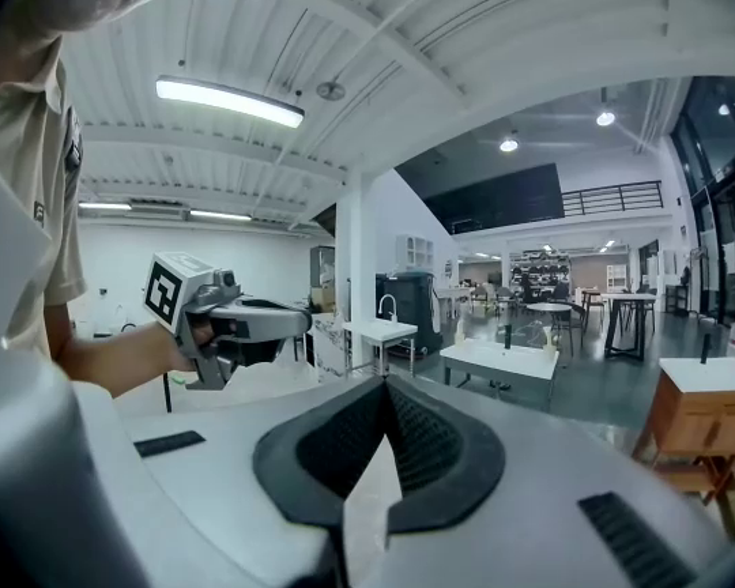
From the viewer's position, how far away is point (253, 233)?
492.7 cm

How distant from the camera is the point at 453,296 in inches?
191.20

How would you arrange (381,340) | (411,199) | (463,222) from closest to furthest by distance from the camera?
(381,340) → (411,199) → (463,222)

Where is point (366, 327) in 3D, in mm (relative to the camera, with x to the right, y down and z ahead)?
(-9, 360, 2207)

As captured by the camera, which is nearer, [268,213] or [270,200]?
[270,200]

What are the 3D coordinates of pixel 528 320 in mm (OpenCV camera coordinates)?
(3716, 689, 3956)

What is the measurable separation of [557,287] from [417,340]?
5627 millimetres

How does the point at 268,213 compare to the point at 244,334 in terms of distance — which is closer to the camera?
the point at 244,334

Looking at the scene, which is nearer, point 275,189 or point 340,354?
point 340,354

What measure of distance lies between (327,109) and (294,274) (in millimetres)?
4547

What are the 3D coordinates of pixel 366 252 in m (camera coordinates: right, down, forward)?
(-0.012, -0.516, 2.522)

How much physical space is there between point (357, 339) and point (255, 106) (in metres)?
2.59

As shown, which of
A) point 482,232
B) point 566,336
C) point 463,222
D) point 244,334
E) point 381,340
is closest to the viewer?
point 244,334

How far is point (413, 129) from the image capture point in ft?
5.44

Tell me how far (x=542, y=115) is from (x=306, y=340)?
838.6 centimetres

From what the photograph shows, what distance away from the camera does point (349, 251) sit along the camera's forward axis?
3190 millimetres

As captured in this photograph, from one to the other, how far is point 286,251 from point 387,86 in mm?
4866

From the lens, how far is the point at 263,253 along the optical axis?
5.11m

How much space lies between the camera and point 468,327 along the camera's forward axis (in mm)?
3958

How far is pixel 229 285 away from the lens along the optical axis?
234 mm

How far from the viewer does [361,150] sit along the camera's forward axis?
7.413 ft

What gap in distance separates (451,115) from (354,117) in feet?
3.16

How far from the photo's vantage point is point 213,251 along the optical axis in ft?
14.34
